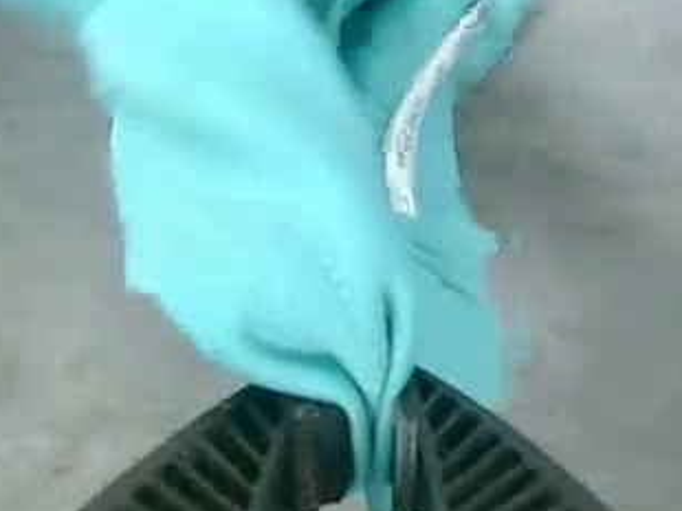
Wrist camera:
Prompt: I want the one farther from the camera, the spot at pixel (x=469, y=423) or the spot at pixel (x=509, y=7).
Response: the spot at pixel (x=509, y=7)

Prompt: The spot at pixel (x=194, y=362) and the spot at pixel (x=509, y=7): distance in cm?
Response: about 14.6 cm

Prompt: If I'm looking through this camera, how far away is the spot at pixel (x=5, y=53) in cm?
Response: about 30.6 cm

Prompt: Is the camera more than 20 cm away from the spot at pixel (x=49, y=298)?
Response: yes

Prompt: What is the distance between the spot at pixel (x=524, y=14) and the spot at pixel (x=5, y=53), measured point to point in cm?
Response: about 16.5 cm

Prompt: Is the spot at pixel (x=207, y=395) out past 10 cm from the camera?
Response: yes

